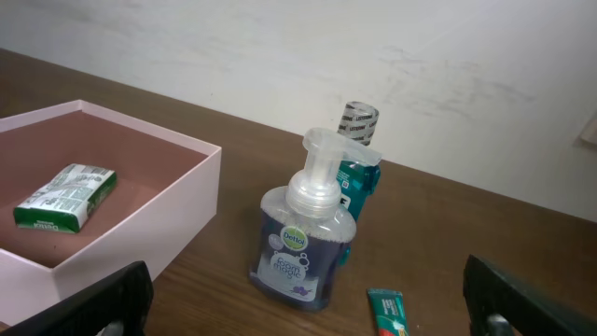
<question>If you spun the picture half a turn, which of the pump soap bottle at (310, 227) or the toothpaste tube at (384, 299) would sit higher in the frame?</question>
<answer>the toothpaste tube</answer>
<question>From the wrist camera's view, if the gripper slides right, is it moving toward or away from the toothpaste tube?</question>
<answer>toward</answer>
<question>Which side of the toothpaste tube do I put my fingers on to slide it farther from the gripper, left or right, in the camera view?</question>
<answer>left</answer>
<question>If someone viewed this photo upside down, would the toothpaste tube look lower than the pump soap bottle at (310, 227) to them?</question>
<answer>no</answer>
